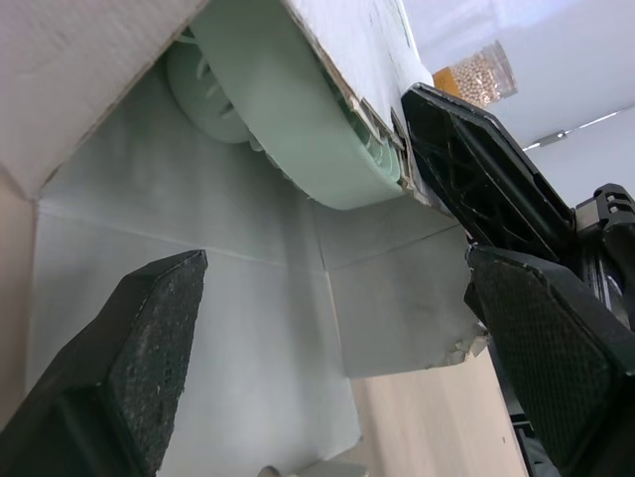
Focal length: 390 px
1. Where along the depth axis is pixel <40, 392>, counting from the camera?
The depth is 5.7 centimeters.
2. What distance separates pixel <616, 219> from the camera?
Its depth is about 12.2 centimeters.
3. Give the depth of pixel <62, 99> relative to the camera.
Pixel <62, 99> sits about 7.6 centimeters away.
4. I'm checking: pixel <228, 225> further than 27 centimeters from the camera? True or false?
False
